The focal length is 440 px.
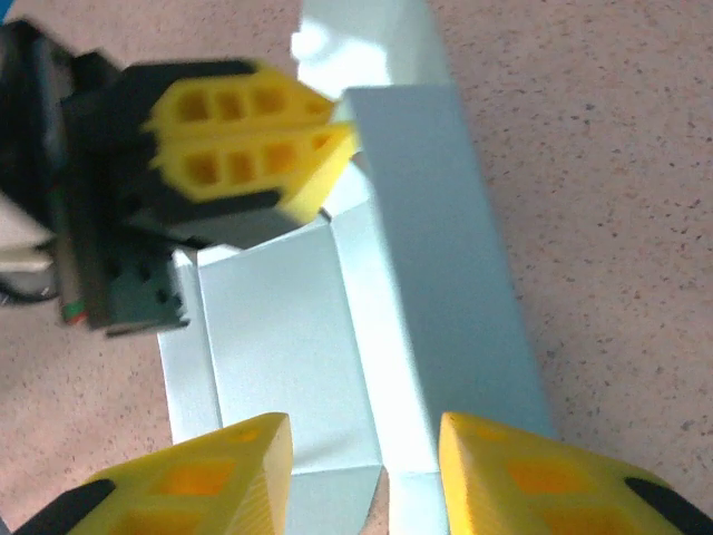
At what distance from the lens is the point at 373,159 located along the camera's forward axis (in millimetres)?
124

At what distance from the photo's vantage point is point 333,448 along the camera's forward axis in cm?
25.2

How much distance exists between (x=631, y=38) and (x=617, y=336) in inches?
6.35

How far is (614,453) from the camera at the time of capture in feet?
0.664

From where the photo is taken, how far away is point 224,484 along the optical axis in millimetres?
64

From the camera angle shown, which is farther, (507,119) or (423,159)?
(507,119)

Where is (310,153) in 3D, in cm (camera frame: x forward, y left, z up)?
(13.9, 1.5, 3.8)

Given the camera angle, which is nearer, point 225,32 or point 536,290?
point 536,290

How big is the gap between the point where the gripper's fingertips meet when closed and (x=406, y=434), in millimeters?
155

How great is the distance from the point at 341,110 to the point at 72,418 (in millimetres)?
336

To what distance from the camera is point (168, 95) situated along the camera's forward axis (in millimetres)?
131

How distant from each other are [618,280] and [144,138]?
8.51 inches

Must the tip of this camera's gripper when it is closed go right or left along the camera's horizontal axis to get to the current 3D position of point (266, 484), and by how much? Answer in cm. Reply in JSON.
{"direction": "left", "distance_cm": 1.7}

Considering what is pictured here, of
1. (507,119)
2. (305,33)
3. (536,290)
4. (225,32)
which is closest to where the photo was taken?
(305,33)

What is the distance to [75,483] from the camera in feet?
1.043

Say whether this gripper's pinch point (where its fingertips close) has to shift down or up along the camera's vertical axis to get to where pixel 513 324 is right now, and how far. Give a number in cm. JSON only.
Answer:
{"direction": "up", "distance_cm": 1.9}

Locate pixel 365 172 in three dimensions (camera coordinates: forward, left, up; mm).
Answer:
(123, -2, 28)

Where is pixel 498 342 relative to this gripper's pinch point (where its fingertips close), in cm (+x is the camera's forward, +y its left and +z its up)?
(3.1, -3.9, 1.4)

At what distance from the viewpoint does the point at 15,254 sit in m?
0.128

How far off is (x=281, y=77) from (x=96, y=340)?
0.955 feet

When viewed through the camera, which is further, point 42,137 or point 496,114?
point 496,114

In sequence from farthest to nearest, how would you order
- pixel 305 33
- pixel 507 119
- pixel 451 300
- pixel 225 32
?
pixel 225 32
pixel 507 119
pixel 305 33
pixel 451 300

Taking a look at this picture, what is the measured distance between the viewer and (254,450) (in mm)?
73

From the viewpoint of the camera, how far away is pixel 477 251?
12.8 cm

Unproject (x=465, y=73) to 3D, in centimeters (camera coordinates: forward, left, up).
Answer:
(26.6, -6.6, 12.2)

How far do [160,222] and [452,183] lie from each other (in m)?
0.087

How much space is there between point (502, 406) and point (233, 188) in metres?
0.101
